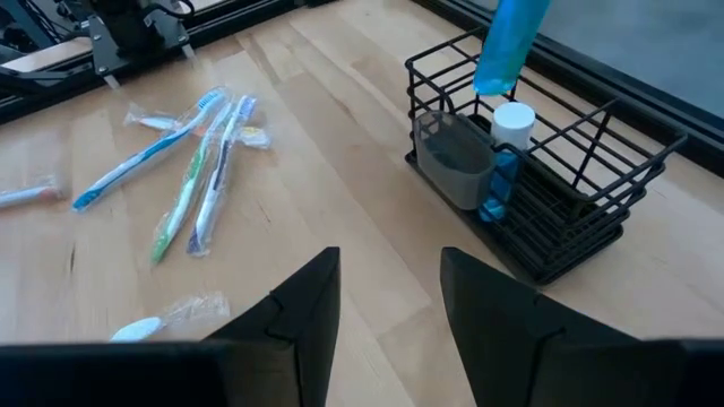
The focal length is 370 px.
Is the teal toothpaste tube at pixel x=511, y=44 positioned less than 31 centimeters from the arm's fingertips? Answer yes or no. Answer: Yes.
